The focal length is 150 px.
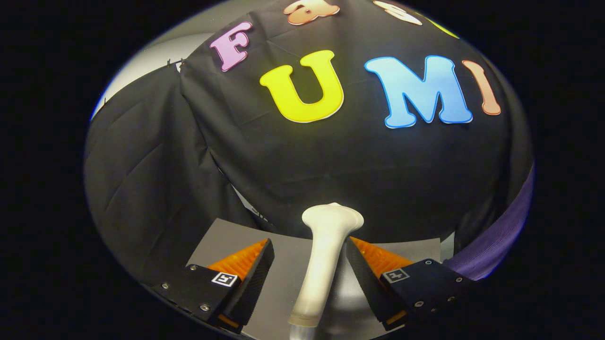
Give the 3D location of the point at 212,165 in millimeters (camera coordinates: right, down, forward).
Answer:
(-521, -65, 742)

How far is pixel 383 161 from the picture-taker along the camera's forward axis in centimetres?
52.0

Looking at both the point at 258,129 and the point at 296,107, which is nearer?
the point at 296,107

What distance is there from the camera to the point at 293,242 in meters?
0.251

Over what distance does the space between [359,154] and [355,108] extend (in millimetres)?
193

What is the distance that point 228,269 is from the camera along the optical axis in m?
0.080

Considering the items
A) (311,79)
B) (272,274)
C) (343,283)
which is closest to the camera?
(343,283)

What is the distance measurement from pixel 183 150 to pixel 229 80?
47.1 cm

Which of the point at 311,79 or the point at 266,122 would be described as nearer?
the point at 311,79

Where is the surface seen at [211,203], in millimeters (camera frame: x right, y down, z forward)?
(-540, 179, 747)

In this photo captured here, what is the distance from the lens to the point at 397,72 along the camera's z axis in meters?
0.319

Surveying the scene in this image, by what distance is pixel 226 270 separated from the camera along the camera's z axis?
0.257ft

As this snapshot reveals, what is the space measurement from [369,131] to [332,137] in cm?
14.3

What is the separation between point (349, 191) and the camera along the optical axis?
0.626 meters

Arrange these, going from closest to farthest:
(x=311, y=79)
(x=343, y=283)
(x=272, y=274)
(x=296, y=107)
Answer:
1. (x=343, y=283)
2. (x=272, y=274)
3. (x=311, y=79)
4. (x=296, y=107)

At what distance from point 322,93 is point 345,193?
1.526 ft

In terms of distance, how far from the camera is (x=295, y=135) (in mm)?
617

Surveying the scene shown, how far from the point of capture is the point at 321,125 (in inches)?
21.93

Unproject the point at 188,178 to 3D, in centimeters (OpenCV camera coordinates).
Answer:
(-63.1, 1.5, 65.0)

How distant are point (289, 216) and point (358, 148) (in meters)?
0.542

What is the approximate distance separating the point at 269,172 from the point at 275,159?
9.1 cm

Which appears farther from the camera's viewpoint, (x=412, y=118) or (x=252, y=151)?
(x=252, y=151)

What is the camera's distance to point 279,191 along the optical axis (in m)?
0.779
